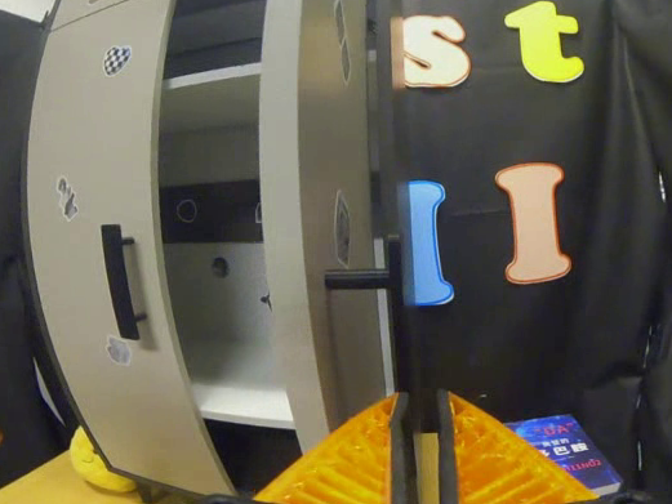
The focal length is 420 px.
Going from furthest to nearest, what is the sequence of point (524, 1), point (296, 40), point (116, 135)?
1. point (524, 1)
2. point (116, 135)
3. point (296, 40)

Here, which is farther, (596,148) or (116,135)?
(596,148)

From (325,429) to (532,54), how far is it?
103.9 cm

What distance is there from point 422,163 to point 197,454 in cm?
79.8

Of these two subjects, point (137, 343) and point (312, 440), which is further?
point (137, 343)

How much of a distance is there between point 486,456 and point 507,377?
97.0 cm

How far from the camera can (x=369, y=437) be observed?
11.5 cm

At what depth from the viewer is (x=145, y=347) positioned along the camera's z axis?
1.580 ft

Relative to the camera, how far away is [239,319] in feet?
2.46

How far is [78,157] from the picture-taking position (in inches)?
18.53

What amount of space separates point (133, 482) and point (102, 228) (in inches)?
19.52

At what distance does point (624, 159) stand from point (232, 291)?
932mm

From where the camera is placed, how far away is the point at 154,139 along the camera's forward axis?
17.41 inches

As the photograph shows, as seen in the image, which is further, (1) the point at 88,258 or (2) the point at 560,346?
(2) the point at 560,346

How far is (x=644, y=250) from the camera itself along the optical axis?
0.77 metres

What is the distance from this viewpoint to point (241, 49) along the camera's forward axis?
64.4cm

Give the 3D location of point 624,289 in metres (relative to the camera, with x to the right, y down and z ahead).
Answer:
(0.677, 0.116, 0.809)

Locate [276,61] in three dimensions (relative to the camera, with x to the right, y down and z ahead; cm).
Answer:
(-2.5, -7.7, 13.6)

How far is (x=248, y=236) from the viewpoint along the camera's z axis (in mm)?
729

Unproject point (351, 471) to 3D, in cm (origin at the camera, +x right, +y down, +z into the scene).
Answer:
(0.1, 6.6, 9.6)

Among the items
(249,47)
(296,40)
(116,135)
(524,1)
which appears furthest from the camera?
(524,1)

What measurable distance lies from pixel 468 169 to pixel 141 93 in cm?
71.8

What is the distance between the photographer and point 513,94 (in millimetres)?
852
